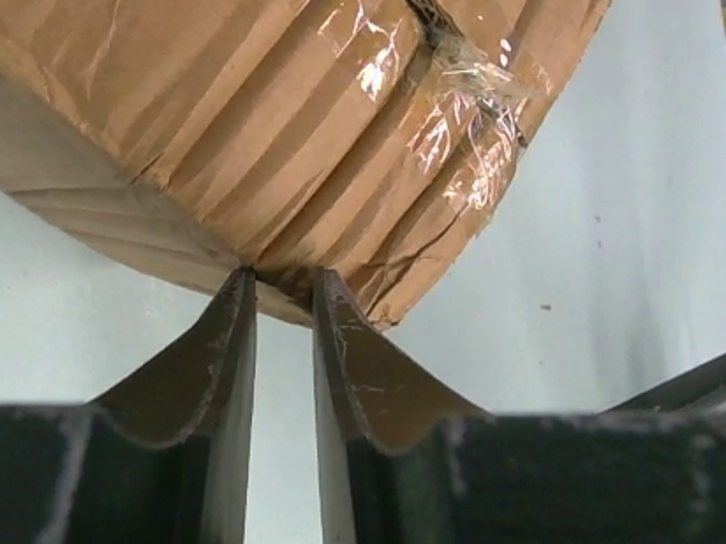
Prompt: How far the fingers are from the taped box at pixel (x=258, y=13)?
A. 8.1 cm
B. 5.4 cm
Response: B.

